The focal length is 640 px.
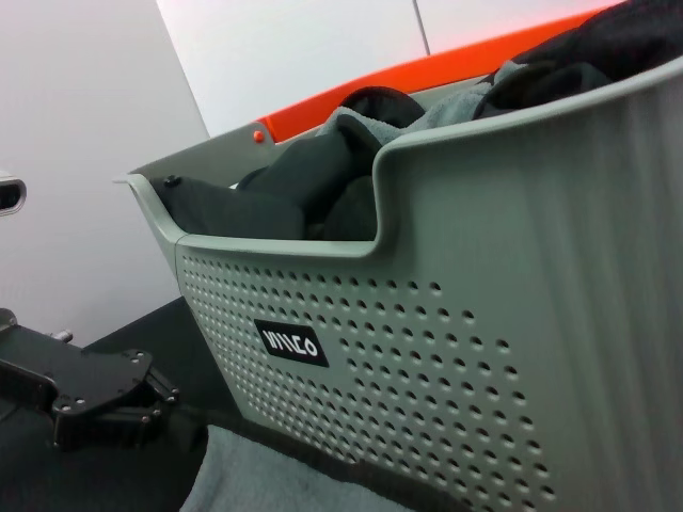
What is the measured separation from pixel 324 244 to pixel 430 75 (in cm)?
29.1

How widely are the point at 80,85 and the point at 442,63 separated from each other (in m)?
0.46

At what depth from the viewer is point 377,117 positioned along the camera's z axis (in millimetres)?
497

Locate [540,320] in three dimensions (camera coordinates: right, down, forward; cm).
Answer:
(5.8, 1.9, 19.7)

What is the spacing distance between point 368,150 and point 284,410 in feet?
0.50

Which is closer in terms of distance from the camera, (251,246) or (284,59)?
(251,246)

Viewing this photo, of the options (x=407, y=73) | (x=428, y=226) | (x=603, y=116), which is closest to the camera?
(x=603, y=116)

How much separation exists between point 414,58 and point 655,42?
309mm

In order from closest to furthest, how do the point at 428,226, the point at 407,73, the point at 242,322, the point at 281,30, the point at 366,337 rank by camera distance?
the point at 428,226 → the point at 366,337 → the point at 242,322 → the point at 407,73 → the point at 281,30

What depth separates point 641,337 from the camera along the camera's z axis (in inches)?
7.41

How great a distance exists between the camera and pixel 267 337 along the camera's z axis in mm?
332

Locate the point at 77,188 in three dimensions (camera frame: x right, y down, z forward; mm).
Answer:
(-312, -80, 748)

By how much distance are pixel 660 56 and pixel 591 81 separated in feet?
0.09

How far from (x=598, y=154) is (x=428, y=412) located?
5.09 inches

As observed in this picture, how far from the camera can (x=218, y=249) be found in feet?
1.01

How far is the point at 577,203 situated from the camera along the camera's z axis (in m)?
0.17

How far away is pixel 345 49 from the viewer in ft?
1.95

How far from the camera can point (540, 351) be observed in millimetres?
203

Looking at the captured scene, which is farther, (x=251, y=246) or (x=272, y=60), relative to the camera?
(x=272, y=60)

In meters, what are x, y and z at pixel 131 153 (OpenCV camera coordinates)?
(-0.263, -0.127, 0.786)

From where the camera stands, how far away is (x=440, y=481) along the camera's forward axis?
0.903 feet

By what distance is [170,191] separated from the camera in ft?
1.22

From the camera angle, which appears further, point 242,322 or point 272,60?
point 272,60
